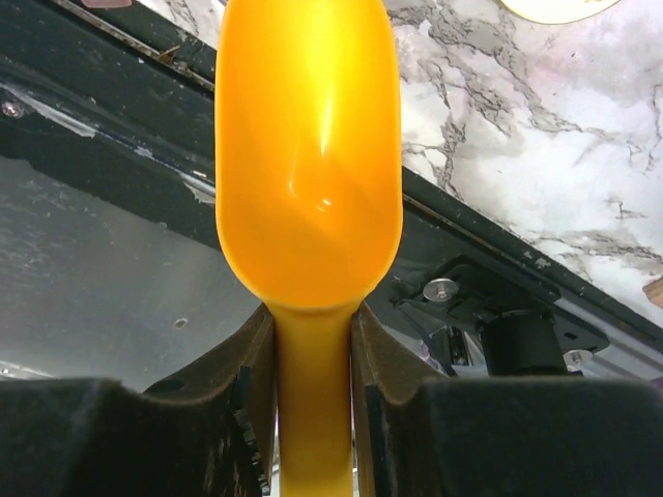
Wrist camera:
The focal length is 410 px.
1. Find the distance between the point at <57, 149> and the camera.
0.278 m.
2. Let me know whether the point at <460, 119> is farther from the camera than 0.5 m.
No.
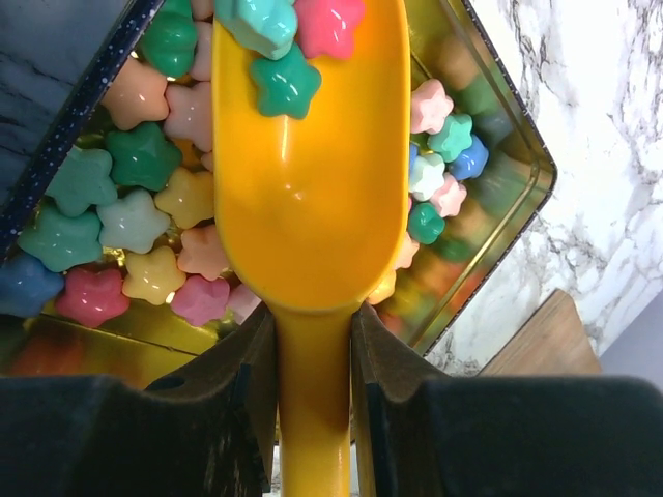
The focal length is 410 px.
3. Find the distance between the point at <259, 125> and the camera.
0.139 m.
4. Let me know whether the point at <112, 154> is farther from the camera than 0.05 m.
Yes.
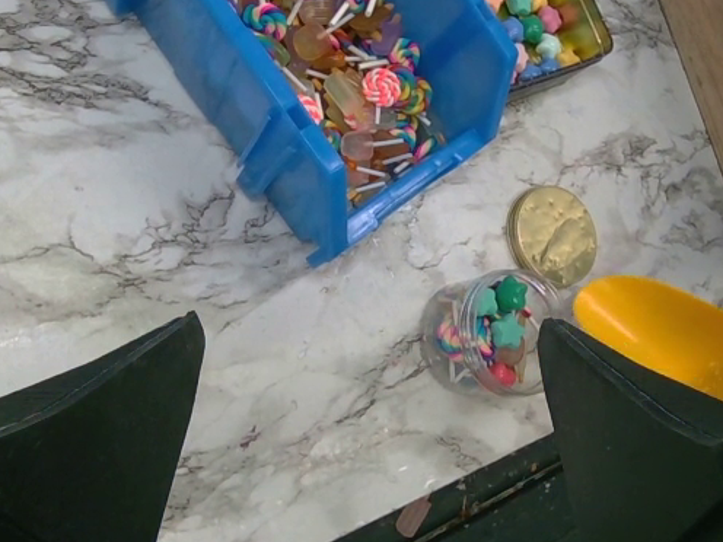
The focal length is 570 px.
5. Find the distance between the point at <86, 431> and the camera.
0.096 m.
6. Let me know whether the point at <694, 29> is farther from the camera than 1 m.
No.
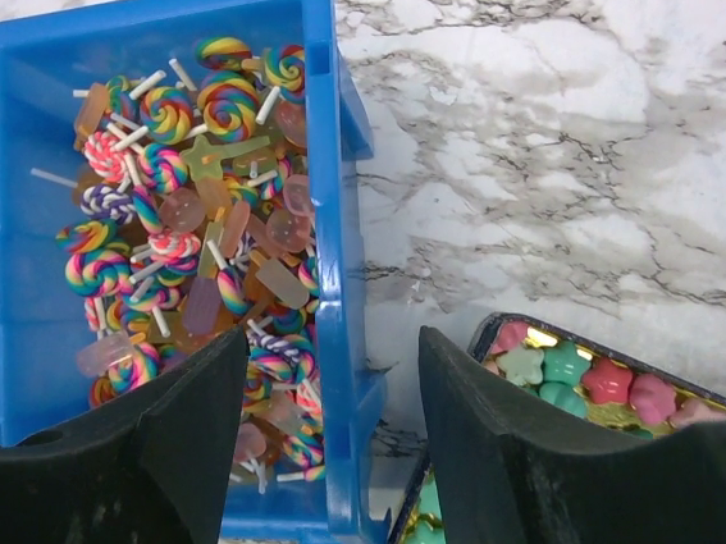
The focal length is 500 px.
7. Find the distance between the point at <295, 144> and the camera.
0.224 m.
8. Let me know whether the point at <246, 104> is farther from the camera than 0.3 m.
No.
